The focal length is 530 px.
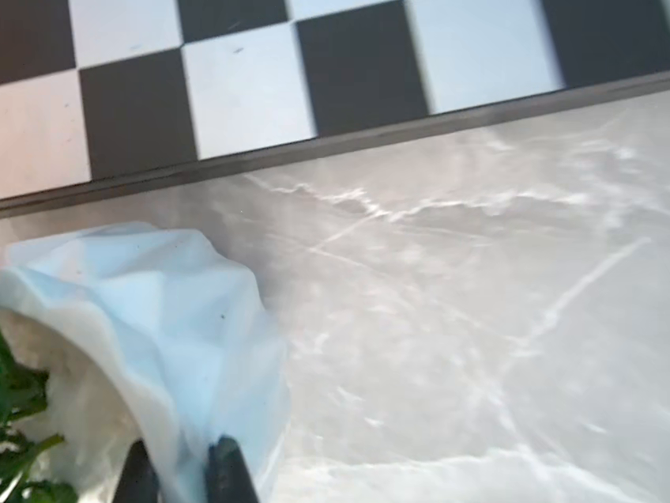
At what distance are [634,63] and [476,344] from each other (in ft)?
0.310

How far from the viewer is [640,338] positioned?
217mm

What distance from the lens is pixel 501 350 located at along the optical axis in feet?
0.691

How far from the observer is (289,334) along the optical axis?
201 mm

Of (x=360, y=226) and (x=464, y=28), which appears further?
(x=360, y=226)

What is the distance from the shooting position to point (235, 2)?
16.2 cm

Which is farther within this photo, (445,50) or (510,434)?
(510,434)

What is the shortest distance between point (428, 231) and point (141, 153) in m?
0.106

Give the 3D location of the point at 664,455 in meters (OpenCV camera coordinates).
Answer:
(0.099, 0.058, 0.217)

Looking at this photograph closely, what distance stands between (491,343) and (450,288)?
21 mm

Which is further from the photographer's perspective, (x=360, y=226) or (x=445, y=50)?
(x=360, y=226)

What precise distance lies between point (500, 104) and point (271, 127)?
68mm

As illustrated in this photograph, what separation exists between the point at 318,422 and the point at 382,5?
0.435 feet

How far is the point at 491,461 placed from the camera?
209 mm

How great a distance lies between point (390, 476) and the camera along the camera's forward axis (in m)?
0.205

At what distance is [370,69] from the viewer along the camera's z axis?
168mm

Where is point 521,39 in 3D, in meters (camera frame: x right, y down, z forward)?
(0.054, -0.060, 0.174)

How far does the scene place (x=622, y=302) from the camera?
0.216m

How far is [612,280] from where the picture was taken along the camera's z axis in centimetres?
21.6

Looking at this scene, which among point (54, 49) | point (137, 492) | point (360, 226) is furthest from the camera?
point (360, 226)

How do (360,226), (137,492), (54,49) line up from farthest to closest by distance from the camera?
(360,226) > (54,49) > (137,492)

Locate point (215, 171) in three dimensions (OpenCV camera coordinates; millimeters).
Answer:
(-41, -25, 176)

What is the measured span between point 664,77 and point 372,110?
88 millimetres
